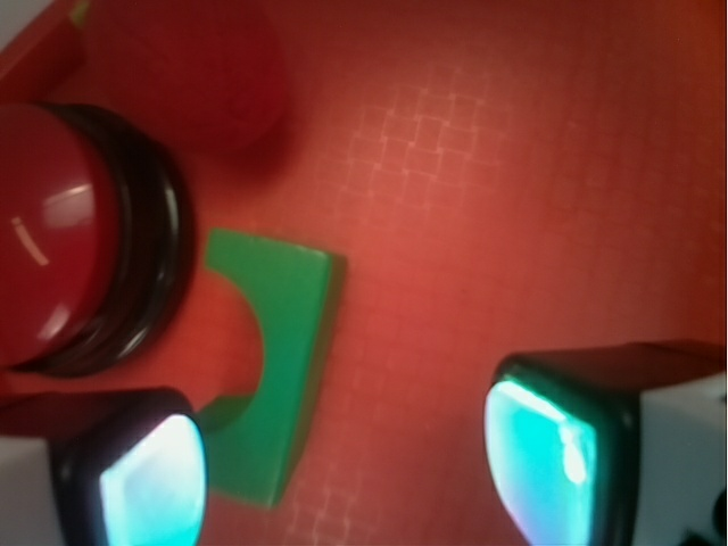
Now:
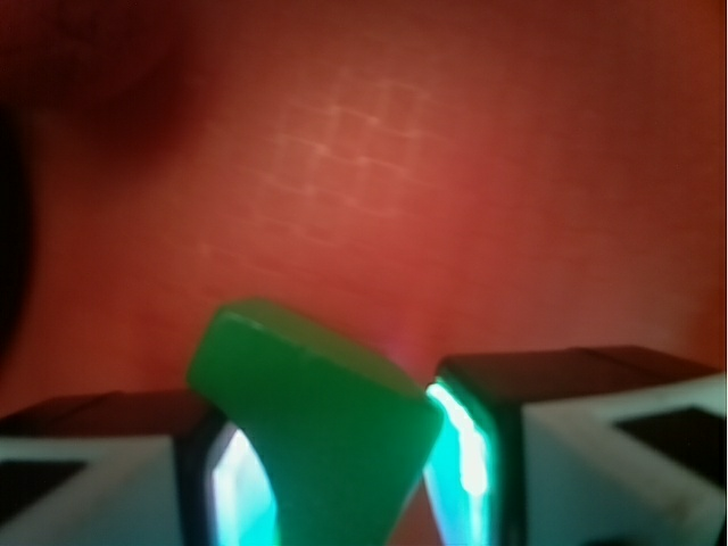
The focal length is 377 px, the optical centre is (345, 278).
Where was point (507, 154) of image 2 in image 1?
[512, 158]
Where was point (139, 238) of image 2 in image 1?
[263, 231]
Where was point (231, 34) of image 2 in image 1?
[314, 93]
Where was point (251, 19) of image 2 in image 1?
[327, 81]
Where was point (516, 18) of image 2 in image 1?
[518, 55]
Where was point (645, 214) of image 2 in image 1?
[628, 195]
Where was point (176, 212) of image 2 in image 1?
[286, 213]
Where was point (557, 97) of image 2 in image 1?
[551, 112]
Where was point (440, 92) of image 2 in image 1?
[460, 119]
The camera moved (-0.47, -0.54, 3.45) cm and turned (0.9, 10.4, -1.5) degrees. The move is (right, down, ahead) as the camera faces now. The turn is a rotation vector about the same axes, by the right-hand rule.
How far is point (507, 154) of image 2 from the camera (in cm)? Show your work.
In image 1: (512, 158)
Lens distortion: small
Corrected for the turn = (512, 158) rotated by (-0.9, -10.4, 1.5) degrees = (438, 175)
Parallax in x = 438 - 507 = -69 px
Pixels from centre = 438 - 345 = 93 px
Depth = (focal length * move right - pixels from centre * move ahead) / parallax = (377 * (-0.47) - 93 * 3.45) / (-69) = (-177.19 - 320.85) / (-69) = -498.04 / (-69) = 7.2 cm
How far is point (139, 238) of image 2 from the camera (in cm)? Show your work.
In image 1: (263, 231)
Lens distortion: small
Corrected for the turn = (263, 231) rotated by (-0.9, -10.4, 1.5) degrees = (189, 231)
Parallax in x = 189 - 139 = 50 px
Pixels from centre = 189 - 345 = -156 px
Depth = (focal length * move right - pixels from centre * move ahead) / parallax = (377 * (-0.47) - (-156) * 3.45) / 50 = (-177.19 - (-538.2)) / 50 = 361.01 / 50 = 7.2 cm
